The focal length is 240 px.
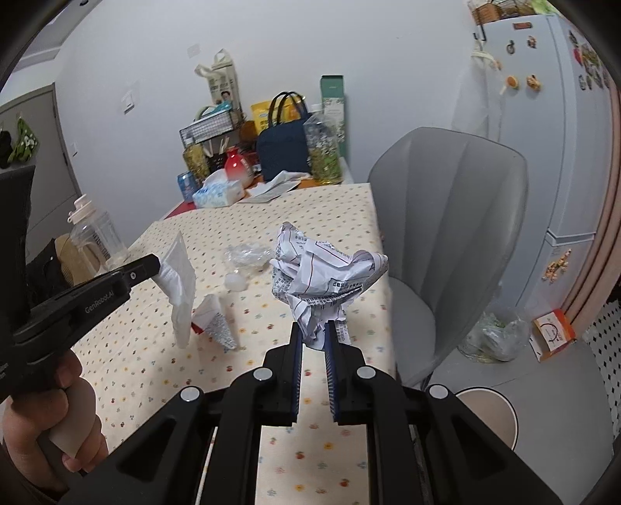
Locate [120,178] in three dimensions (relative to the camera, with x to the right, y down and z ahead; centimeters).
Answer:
(-114.3, -53.3, 102.9)

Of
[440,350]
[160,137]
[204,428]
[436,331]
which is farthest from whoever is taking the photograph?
[160,137]

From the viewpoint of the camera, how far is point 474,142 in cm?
40.8

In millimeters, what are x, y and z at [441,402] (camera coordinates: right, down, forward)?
(41, 43, 58)

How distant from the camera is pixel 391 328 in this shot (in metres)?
0.270

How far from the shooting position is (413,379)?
0.469 m

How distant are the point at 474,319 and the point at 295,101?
2.640 ft

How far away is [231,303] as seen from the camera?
1.070ft

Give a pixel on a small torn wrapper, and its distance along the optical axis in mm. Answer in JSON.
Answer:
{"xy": [217, 324], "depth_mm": 256}

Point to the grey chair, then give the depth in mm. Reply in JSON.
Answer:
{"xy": [458, 233], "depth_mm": 469}

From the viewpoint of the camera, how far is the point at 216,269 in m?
0.399

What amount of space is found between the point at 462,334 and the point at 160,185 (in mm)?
1444

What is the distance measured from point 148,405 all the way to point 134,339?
133 mm

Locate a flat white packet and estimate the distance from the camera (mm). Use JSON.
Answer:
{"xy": [179, 288], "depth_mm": 198}

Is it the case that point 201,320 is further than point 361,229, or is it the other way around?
point 361,229

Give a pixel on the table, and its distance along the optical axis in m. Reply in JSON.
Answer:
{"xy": [349, 218], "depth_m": 0.466}

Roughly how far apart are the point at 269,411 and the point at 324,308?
0.081 meters

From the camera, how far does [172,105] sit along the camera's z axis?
0.800m

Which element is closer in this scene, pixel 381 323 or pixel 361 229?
pixel 381 323

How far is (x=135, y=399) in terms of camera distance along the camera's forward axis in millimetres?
208

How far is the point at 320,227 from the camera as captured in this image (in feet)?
1.485

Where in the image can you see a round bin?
[505,412]

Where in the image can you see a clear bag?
[495,338]
